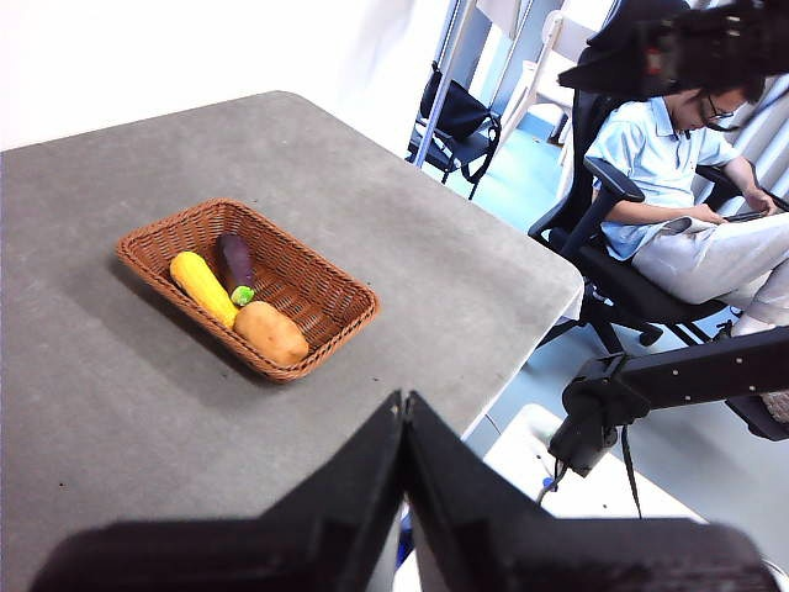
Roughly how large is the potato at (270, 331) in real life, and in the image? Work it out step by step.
Real span ≈ 9.3 cm
Endpoints: (243, 307), (301, 359)
Span in pixels = √((301 − 243)² + (359 − 307)²) = 78 px
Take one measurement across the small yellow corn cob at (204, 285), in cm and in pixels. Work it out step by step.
Real span ≈ 10.6 cm
Endpoints: (175, 256), (235, 316)
Span in pixels = √((235 − 175)² + (316 − 256)²) = 85 px
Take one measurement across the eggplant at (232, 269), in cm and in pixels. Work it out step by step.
Real span ≈ 4.2 cm
Endpoints: (220, 272), (252, 267)
Span in pixels = √((252 − 220)² + (272 − 267)²) = 32 px
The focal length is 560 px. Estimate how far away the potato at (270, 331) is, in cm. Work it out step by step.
Depth = focal length × real span ÷ span in pixels = 560 × 9.3 ÷ 78 = 66.8 cm
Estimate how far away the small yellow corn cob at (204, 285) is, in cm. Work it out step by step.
Depth = focal length × real span ÷ span in pixels = 560 × 10.6 ÷ 85 = 69.8 cm
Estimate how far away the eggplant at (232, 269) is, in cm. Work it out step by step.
Depth = focal length × real span ÷ span in pixels = 560 × 4.2 ÷ 32 = 73.5 cm
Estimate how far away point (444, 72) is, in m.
1.385
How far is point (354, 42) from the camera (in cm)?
134.3
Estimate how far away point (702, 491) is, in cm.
183.5
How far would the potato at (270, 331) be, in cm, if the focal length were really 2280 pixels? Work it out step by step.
Depth = focal length × real span ÷ span in pixels = 2280 × 9.3 ÷ 78 = 271.8 cm
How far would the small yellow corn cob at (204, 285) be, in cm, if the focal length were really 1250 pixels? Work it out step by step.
Depth = focal length × real span ÷ span in pixels = 1250 × 10.6 ÷ 85 = 155.9 cm
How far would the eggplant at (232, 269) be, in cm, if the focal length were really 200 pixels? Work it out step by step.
Depth = focal length × real span ÷ span in pixels = 200 × 4.2 ÷ 32 = 26.2 cm
